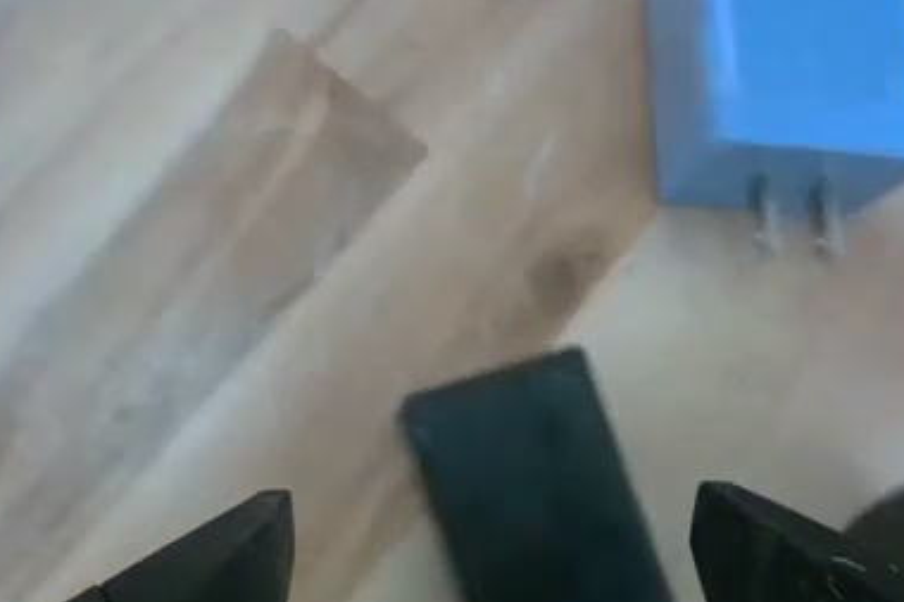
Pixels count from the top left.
To be level with the blue plug block, the gripper must still advance 2.3 inches.
Relative to my fingers, the blue plug block is on my right.
The up/down offset of the blue plug block from the tool axis, in the end effector's frame, is 2.7 inches up.
